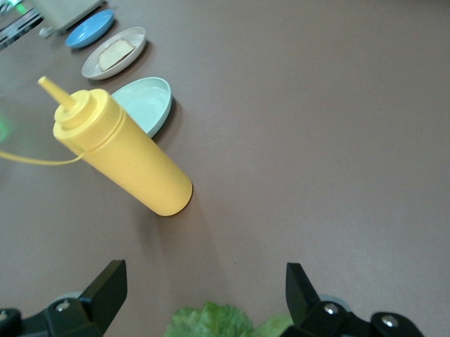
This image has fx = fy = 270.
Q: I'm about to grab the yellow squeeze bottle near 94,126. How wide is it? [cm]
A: It measures about 5.9 centimeters.
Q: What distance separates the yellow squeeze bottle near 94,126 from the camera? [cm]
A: Estimated at 23.5 centimeters.
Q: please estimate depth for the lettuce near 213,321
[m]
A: Maybe 0.245 meters.
